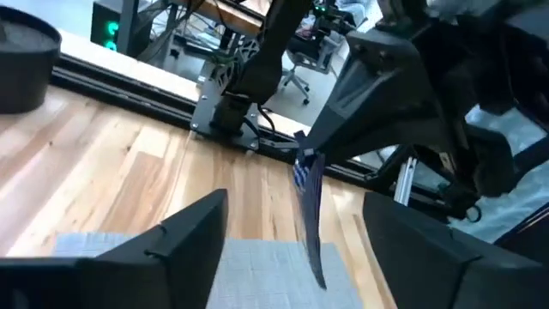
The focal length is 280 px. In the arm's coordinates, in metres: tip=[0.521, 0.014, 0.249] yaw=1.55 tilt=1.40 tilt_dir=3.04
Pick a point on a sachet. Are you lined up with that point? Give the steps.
Sachet: pixel (310, 224)
Spot straight below the gripper: below the picture
Offset right in the picture ≈ 0.018 m
Offset up in the picture ≈ 0.019 m
Picture right, in the arm's axes = (cos(yaw), sin(yaw)) = (cos(1.55), sin(1.55)) = (0.021, 1.000)
Picture up, in the arm's axes = (-sin(yaw), cos(yaw)) = (-1.000, 0.021)
Move = offset right × picture right + offset up × picture up = 0.018 × (0.021, 1.000) + 0.019 × (-1.000, 0.021) = (-0.019, 0.018) m
Goal = tip + move = (0.521, 0.014) + (-0.019, 0.018) = (0.502, 0.032) m
Distance to move = √((-0.019)² + 0.018²) = 0.026 m
Lined up (within 0.02 m)? 0.026 ≥ 0.02, so no
